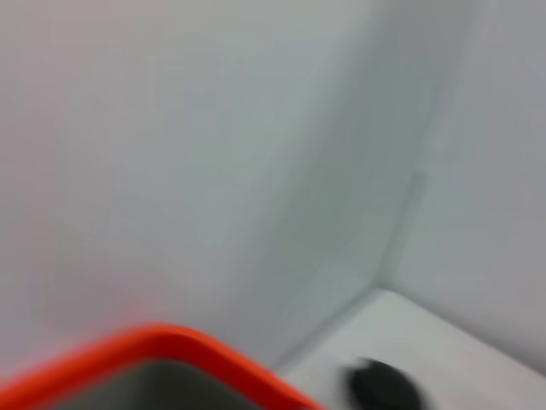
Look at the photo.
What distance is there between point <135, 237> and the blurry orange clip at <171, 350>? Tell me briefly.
It's about 9.0 centimeters.
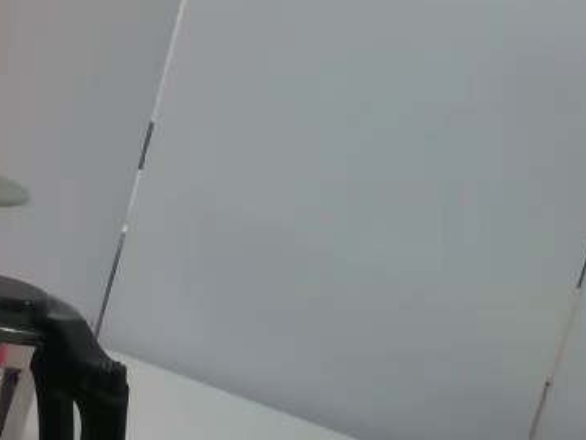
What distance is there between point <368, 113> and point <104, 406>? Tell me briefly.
It's about 46.8 centimeters.
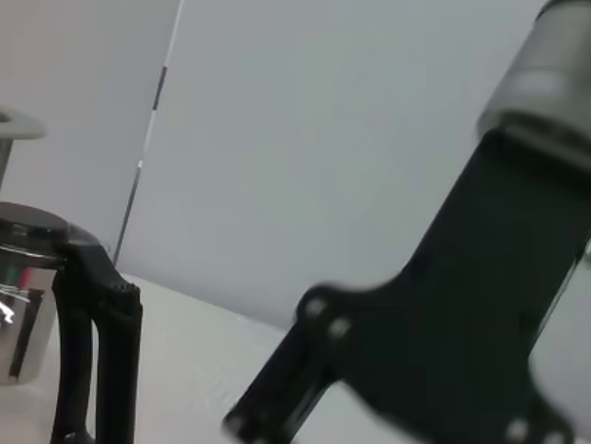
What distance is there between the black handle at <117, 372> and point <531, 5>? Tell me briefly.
It's about 53.6 centimeters.
